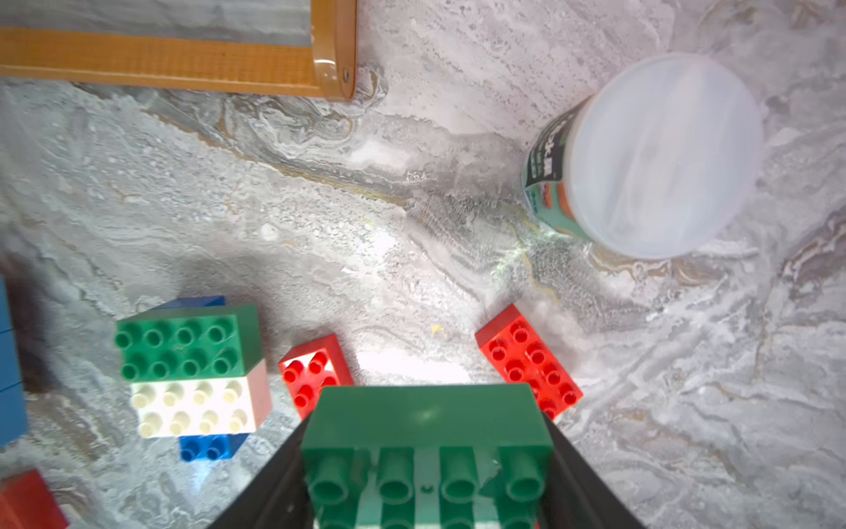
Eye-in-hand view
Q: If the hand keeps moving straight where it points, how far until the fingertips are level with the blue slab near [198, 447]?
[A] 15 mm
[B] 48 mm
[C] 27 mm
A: B
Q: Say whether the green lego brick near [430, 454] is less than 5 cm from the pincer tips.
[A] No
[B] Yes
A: B
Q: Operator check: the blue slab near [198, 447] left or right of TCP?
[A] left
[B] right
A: A
